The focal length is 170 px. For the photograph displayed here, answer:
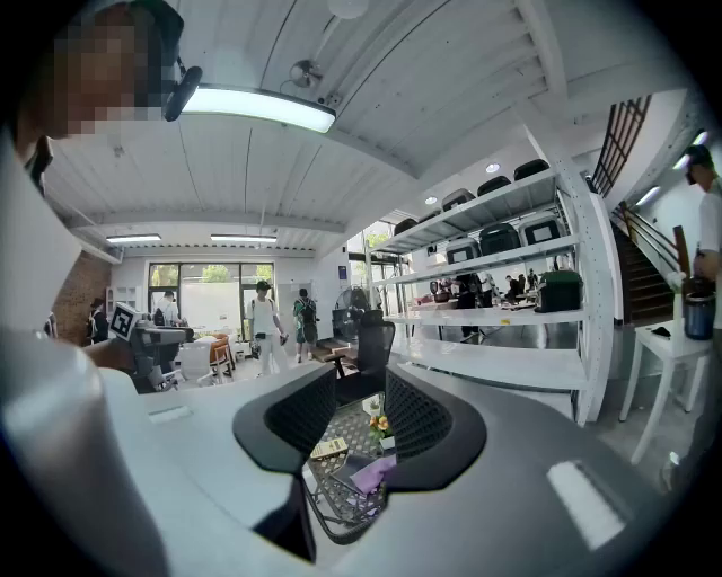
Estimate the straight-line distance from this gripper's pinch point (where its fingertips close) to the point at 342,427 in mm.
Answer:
875

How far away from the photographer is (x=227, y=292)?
3.883 metres

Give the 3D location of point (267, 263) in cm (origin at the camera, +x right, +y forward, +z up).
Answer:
(-275.3, 461.9, 55.7)

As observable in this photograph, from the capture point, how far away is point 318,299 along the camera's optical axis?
4.869 metres

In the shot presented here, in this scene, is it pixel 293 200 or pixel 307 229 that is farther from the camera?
pixel 307 229

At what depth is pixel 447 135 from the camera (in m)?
1.418

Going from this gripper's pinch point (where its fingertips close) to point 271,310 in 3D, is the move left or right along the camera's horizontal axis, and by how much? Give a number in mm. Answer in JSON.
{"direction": "left", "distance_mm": 1359}

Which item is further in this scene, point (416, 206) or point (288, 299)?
point (416, 206)

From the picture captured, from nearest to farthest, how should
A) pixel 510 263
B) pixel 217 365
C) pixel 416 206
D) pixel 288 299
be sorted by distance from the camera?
pixel 510 263 → pixel 217 365 → pixel 288 299 → pixel 416 206

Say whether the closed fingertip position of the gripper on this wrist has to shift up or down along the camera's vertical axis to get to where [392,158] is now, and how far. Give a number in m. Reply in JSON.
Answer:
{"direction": "up", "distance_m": 1.507}

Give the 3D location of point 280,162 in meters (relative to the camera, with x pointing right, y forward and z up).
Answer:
(-0.956, 1.650, 1.407)

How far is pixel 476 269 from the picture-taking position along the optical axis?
1545 millimetres

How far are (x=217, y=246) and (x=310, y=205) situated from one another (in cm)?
301.4

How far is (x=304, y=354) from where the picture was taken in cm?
354.6

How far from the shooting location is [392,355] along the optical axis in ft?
5.900

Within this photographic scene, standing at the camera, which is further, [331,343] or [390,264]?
[390,264]

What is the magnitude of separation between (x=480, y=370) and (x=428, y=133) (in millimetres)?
2319

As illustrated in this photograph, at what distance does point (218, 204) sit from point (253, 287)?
2.765 meters

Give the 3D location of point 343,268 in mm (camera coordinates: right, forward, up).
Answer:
(-602, 5628, 445)

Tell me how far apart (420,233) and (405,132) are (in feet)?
3.678

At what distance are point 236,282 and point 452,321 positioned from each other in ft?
16.527

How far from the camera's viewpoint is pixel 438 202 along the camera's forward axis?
248.39 inches

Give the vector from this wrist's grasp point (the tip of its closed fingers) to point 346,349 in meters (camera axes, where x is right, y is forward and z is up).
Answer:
(-0.308, 3.398, -1.413)

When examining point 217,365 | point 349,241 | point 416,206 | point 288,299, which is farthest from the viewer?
point 416,206

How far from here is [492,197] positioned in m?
0.923

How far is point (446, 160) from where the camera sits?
65.65 inches

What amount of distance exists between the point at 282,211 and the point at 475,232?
9.524 ft
